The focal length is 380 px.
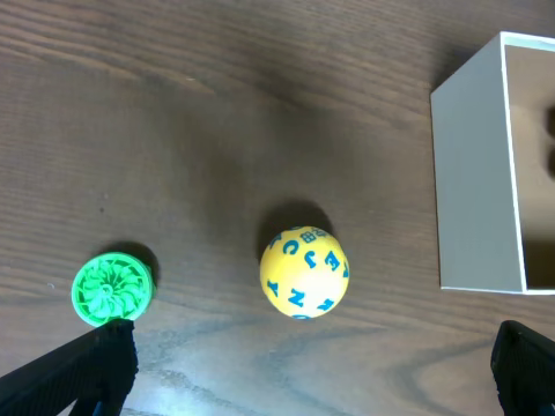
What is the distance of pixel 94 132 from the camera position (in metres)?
0.312

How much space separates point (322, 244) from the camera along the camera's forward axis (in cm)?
25.8

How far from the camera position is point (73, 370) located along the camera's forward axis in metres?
0.077

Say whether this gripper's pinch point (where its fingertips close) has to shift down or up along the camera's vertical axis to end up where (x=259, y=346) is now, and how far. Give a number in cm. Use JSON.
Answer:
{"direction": "down", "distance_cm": 7.5}

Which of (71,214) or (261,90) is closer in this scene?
(71,214)

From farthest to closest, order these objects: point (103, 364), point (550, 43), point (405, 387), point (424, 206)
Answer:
point (424, 206)
point (405, 387)
point (550, 43)
point (103, 364)

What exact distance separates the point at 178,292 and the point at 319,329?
11.6 centimetres

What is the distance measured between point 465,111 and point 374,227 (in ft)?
0.398

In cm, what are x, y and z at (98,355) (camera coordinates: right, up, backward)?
(-3.9, -3.2, -8.5)

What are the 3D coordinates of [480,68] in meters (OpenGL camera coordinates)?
(0.155, 0.107, -0.274)

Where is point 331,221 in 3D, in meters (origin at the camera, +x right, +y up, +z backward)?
(0.047, -0.011, -0.322)

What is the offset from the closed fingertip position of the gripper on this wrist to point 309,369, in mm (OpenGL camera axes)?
(19, -96, -204)

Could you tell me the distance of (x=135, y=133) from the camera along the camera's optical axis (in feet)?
1.035

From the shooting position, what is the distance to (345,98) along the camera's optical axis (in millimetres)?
342

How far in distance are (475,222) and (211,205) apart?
0.687 feet

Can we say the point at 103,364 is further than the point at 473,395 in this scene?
No

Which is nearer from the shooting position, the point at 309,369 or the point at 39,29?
the point at 309,369

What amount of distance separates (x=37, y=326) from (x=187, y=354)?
0.108 m

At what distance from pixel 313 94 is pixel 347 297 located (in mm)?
183

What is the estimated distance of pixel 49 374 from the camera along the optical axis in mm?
71

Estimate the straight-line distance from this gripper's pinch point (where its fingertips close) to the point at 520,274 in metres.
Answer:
0.201

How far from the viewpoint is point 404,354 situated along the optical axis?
12.19 inches

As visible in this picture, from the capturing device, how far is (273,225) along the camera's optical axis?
31.5 cm

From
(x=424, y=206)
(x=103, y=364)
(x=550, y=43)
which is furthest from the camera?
(x=424, y=206)

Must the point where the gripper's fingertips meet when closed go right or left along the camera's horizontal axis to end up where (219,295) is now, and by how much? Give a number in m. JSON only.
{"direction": "left", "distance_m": 0.053}

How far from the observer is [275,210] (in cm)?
31.8

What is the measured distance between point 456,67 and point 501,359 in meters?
0.348
